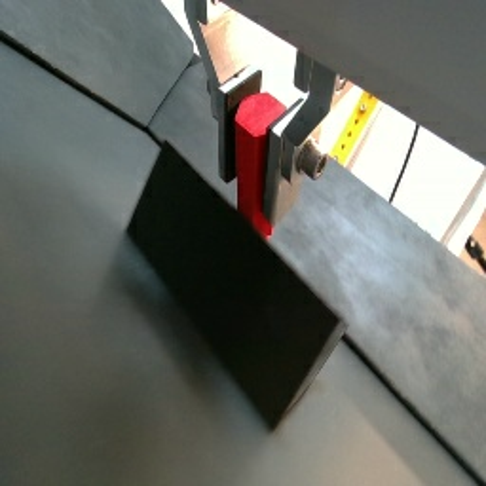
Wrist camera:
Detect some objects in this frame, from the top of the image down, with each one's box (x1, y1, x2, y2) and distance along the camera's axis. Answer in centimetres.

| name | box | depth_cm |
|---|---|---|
| yellow perforated strip | [330, 91, 378, 165] | 51.4 |
| black rectangular block | [129, 144, 344, 427] | 13.2 |

